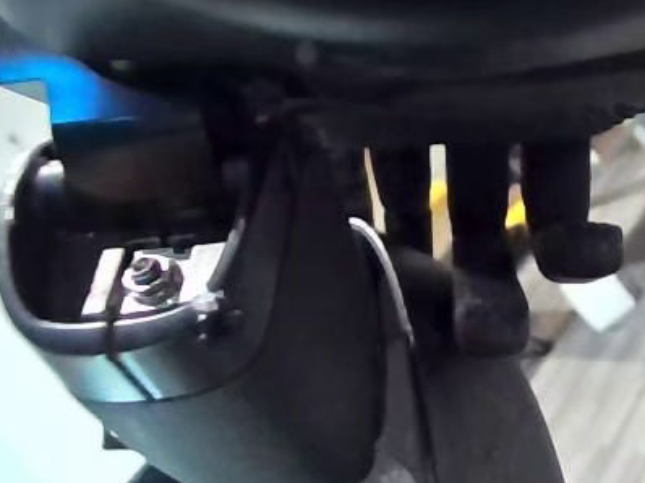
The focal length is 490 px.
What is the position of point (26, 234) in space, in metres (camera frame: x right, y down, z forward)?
(-0.037, -0.001, 0.067)

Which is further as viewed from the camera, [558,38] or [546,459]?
[546,459]

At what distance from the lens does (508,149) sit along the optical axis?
0.110 meters

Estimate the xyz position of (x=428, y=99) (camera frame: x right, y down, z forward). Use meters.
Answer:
(0.014, -0.019, 0.063)

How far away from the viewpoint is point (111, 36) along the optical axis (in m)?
0.055

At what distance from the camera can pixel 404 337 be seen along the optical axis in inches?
3.67

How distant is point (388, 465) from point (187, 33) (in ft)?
0.250

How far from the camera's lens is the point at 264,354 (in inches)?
2.41

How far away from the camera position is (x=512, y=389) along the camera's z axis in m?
0.102

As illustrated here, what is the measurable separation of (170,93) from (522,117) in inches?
1.86

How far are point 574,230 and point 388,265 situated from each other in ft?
0.182

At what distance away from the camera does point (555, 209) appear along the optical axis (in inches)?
4.77

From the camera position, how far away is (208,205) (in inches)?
2.48

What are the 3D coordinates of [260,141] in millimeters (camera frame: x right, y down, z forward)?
(-8, -13, 63)

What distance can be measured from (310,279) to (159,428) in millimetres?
25

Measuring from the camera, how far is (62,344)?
0.190ft

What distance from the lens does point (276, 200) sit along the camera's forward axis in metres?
0.062

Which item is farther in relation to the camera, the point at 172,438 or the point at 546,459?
the point at 546,459

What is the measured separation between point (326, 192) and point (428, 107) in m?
0.019

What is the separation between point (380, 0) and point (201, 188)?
0.100 feet

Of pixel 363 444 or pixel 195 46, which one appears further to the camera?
pixel 363 444
